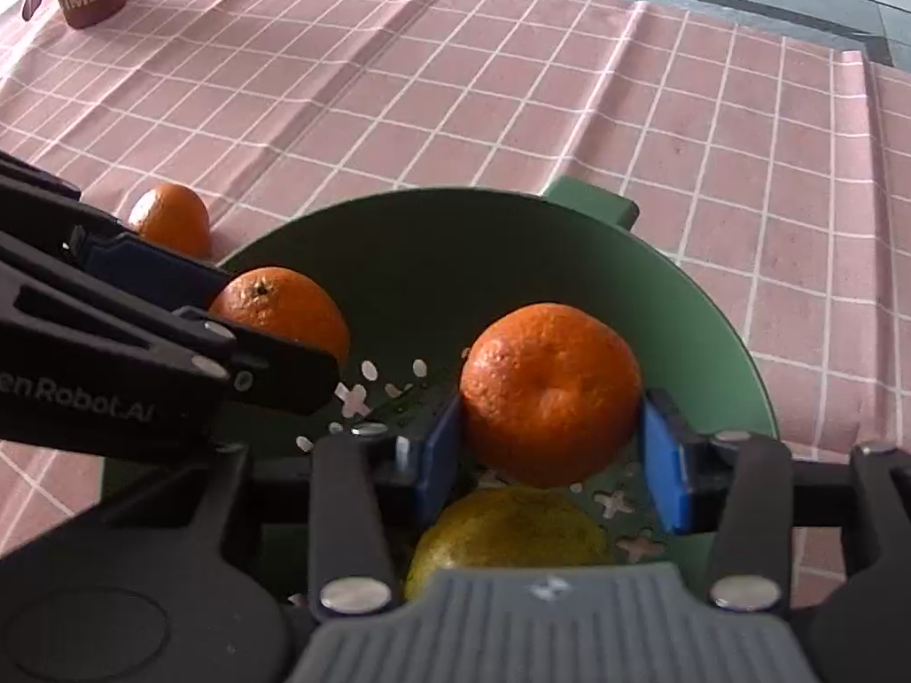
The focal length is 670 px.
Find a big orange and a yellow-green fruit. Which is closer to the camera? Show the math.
Big orange: at (550, 386), depth ≈ 13.1 cm
Yellow-green fruit: at (516, 526), depth ≈ 17.2 cm
Comparison: 13.1 < 17.2
Answer: big orange
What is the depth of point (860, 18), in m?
1.37
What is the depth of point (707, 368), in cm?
20.0
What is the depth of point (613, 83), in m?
0.41
